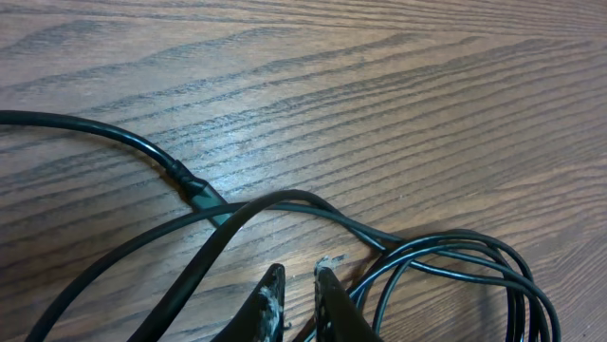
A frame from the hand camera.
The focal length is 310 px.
what is the distance from camera to the point at (384,106) minus the distance to the point at (148,219)
(Unit: mm)
About 63mm.
Tell me the distance from the viewpoint to the point at (280,279). (Unit: mm)
About 84mm.
distance from camera to the point at (212,58), in mm?
About 150mm.
Determine whether the point at (179,166) is located at a distance greater than 300mm from the camera. Yes or no?
No.
